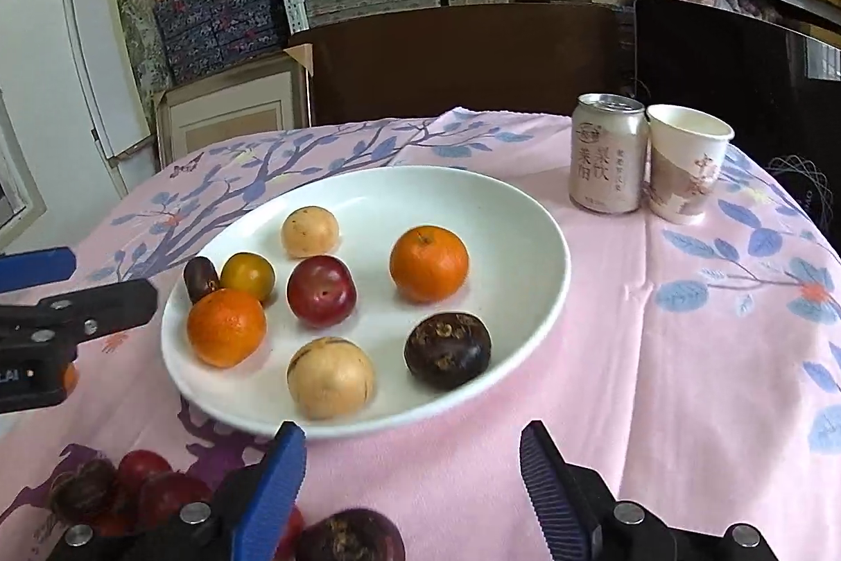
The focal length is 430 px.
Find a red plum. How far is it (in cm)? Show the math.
Pixel: (322, 290)
Edges: (308, 256), (332, 325)
Apparent span = √((332 - 308)² + (325 - 256)²) = 73 px
Real span ≈ 4.1 cm
Depth = focal length × real span / apparent span = 430 × 4.1 / 73 = 24.2 cm
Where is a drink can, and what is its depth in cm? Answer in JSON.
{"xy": [607, 153], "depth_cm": 28.2}
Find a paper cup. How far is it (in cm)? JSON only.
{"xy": [686, 162], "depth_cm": 25.5}
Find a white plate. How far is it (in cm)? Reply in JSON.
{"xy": [537, 236], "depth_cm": 25.9}
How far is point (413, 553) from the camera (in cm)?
15.7
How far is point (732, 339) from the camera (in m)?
0.199
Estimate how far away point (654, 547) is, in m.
0.062
